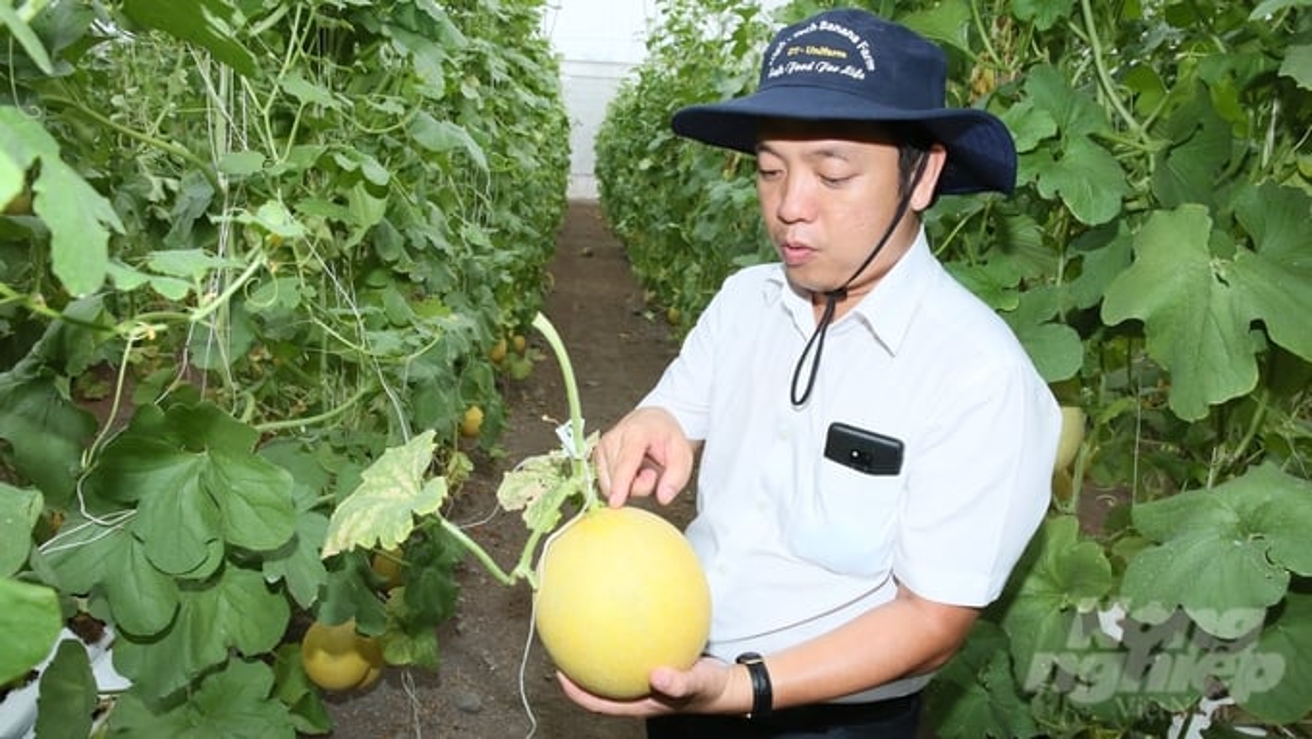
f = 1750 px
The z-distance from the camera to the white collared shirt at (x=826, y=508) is 1.6 m.
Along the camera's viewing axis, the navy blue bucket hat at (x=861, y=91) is 1.6 m out.
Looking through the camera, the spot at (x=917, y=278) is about 1.7 m away.
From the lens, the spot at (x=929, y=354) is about 1.6 m away.
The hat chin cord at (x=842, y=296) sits 1.7 m from the camera.
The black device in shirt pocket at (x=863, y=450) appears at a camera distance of 1.6 m.
